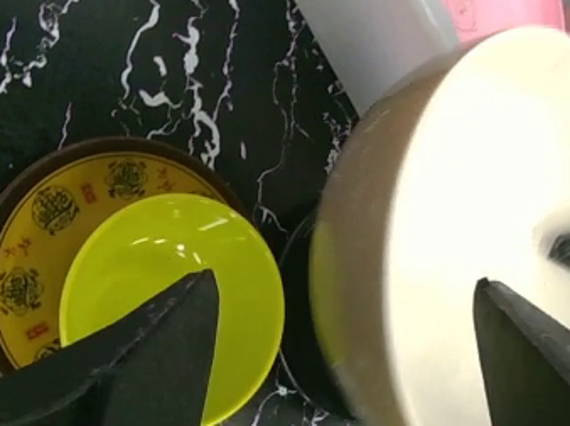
The segment joining point column 491, row 265 and the dark saucer at column 27, row 244 has a length of 0.223 meters.
The range from the camera to point column 486, row 165 is 0.291 meters.
In the depth comparison of the dark saucer at column 27, row 244 and point column 368, row 201, the closer one is point column 368, row 201.
The distance from the camera to point column 220, row 339 is 0.361 meters.
The picture puts point column 491, row 265 at a depth of 0.305 meters.
Between point column 69, row 165 and point column 301, row 233, the greater distance from the camera belongs to point column 301, row 233.
As far as I can tell, point column 147, row 177 is 0.366 meters from the camera.
